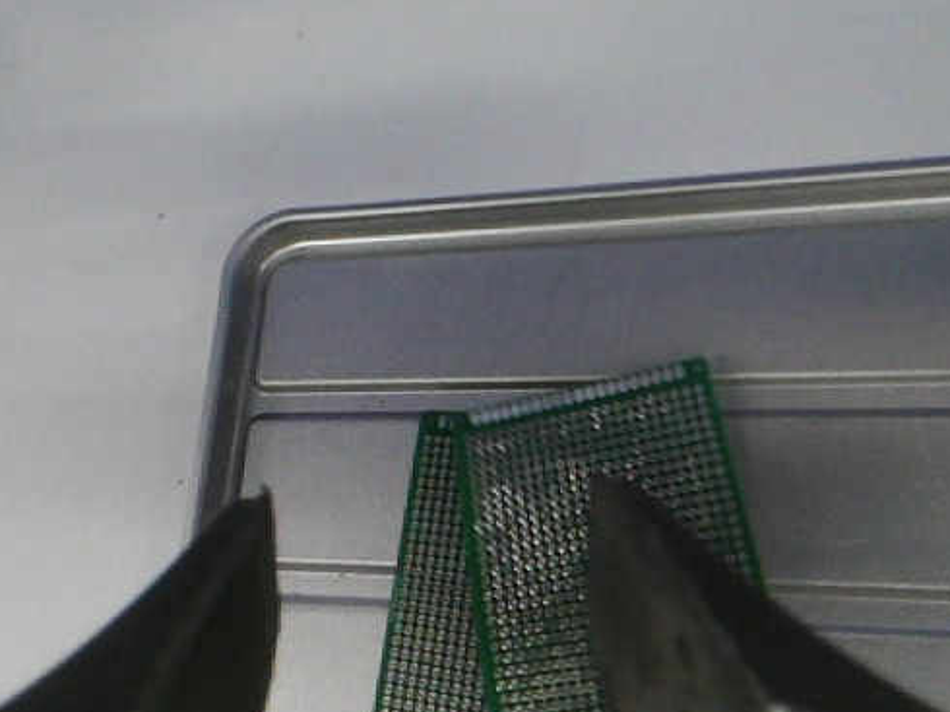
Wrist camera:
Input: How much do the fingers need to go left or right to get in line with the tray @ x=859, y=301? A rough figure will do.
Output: 10 cm to the right
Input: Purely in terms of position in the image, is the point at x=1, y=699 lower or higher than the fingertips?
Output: lower
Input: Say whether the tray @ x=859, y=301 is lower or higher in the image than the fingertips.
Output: higher
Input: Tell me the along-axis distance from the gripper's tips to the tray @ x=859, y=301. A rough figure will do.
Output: 11 cm
